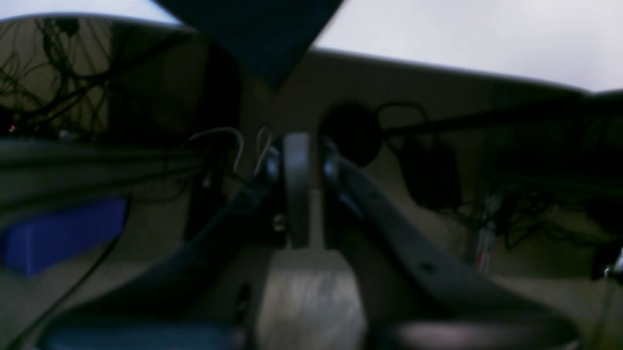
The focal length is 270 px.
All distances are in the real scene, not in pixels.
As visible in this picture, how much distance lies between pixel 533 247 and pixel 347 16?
4.230 ft

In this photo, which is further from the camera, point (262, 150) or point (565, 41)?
point (262, 150)

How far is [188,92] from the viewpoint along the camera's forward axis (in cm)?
79.4

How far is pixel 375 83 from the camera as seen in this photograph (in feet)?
3.028

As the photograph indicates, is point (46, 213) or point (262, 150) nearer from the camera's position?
point (46, 213)

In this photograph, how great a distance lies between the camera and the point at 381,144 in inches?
37.34

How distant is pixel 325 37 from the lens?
0.614 ft

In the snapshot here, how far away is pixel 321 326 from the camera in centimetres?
101.8

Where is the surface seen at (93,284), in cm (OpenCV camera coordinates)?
(-73.2, 36.6, 88.4)

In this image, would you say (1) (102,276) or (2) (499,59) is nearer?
(2) (499,59)

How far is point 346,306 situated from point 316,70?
873 millimetres

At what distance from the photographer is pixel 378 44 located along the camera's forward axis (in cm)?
19.2

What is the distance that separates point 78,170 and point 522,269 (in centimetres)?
140.1

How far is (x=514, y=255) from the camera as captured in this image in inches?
41.48

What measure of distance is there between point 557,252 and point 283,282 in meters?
1.114

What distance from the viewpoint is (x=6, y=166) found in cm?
19.2

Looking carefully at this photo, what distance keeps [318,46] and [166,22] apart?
101 millimetres

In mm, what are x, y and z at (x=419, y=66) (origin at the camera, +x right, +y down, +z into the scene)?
(81, -83, 201)

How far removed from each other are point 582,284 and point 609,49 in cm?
140.6

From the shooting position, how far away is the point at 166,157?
0.480 meters

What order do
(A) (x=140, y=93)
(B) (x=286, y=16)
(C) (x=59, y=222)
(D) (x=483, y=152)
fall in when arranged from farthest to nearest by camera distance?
(D) (x=483, y=152), (A) (x=140, y=93), (C) (x=59, y=222), (B) (x=286, y=16)

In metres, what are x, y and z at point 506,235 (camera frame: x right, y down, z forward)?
(0.762, 0.234, 1.039)

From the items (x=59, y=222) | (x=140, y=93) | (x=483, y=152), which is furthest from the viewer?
(x=483, y=152)
